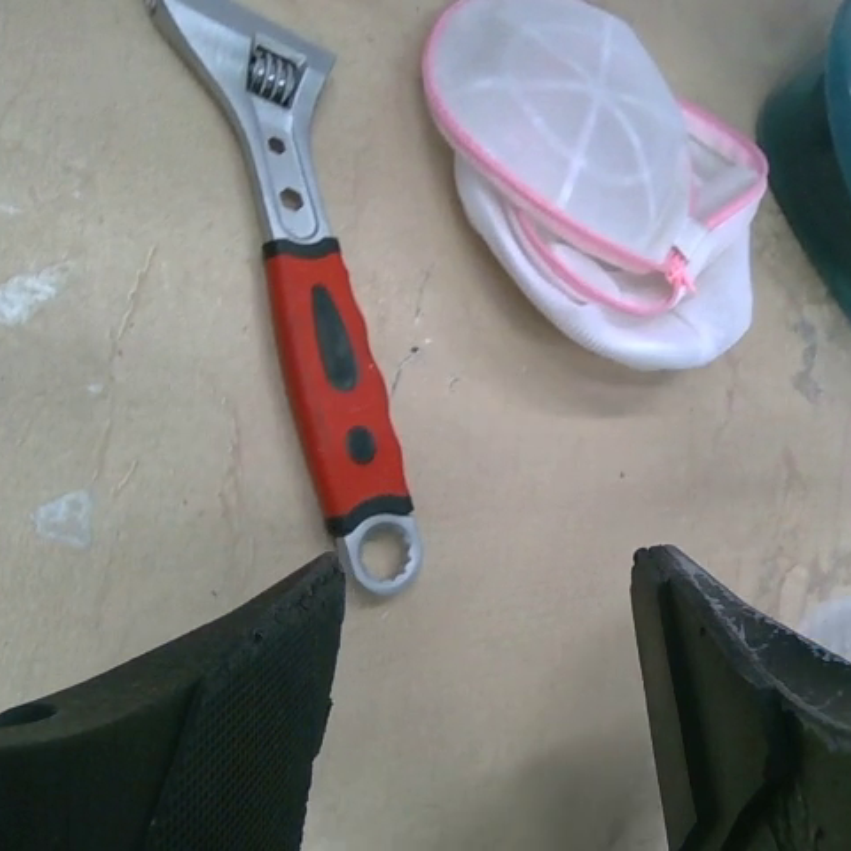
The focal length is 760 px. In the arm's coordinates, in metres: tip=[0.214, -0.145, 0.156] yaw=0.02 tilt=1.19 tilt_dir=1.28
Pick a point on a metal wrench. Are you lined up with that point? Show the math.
Metal wrench: at (261, 70)
Where the gripper would land if it went straight down: (254, 587)
Gap right in the image ≈ -0.022 m
Gap up in the image ≈ 0.186 m
Image right, in the arm's axes = (cos(yaw), sin(yaw)) = (cos(0.02), sin(0.02)) = (1.000, 0.020)
Image up, in the arm's axes = (-sin(yaw), cos(yaw)) = (-0.020, 1.000)
Move = gap right × image right + gap up × image up = -0.022 × (1.000, 0.020) + 0.186 × (-0.020, 1.000) = (-0.026, 0.186) m
Goal = tip + move = (0.214, -0.145) + (-0.026, 0.186) = (0.188, 0.041) m
Length of the move = √((-0.026)² + 0.186²) = 0.188 m
Lined up (within 0.02 m)? 0.188 ≥ 0.02, so no
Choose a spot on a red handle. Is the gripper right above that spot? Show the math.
Red handle: at (334, 382)
Where the gripper would land if it went straight down: (254, 587)
Gap right in the image ≈ 0.015 m
Gap up in the image ≈ 0.073 m
Image right, in the arm's axes = (cos(yaw), sin(yaw)) = (cos(0.02), sin(0.02)) = (1.000, 0.020)
Image up, in the arm's axes = (-sin(yaw), cos(yaw)) = (-0.020, 1.000)
Move = gap right × image right + gap up × image up = 0.015 × (1.000, 0.020) + 0.073 × (-0.020, 1.000) = (0.014, 0.073) m
Goal = tip + move = (0.214, -0.145) + (0.014, 0.073) = (0.228, -0.072) m
Length of the move = √(0.014² + 0.073²) = 0.074 m
Lined up (within 0.02 m)? 0.074 ≥ 0.02, so no
